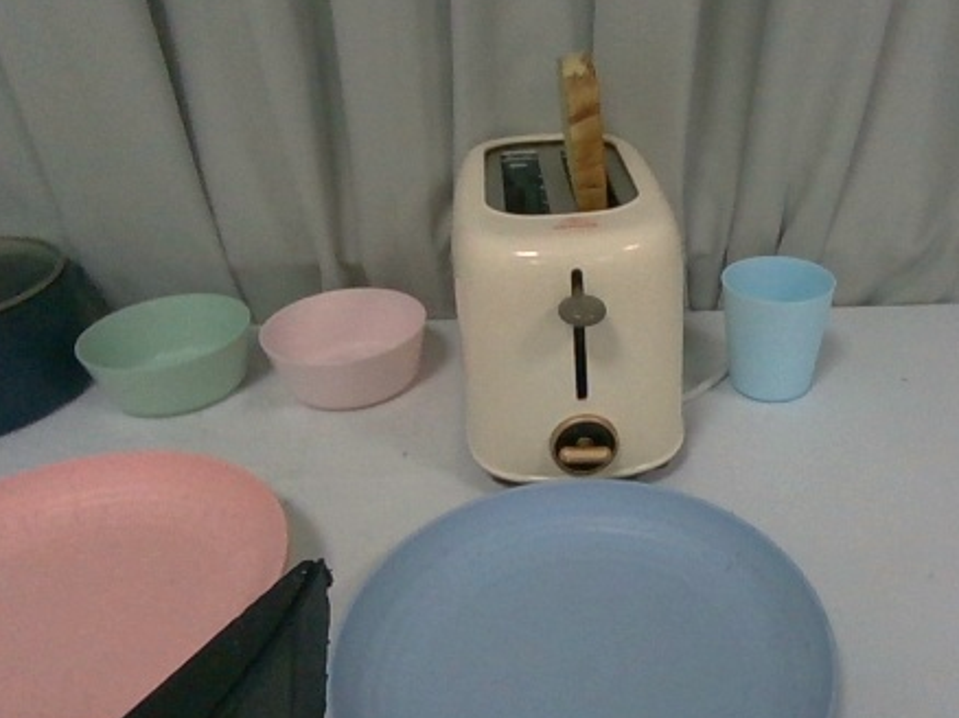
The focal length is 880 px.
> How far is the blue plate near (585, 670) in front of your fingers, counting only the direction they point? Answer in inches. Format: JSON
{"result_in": 8.1}
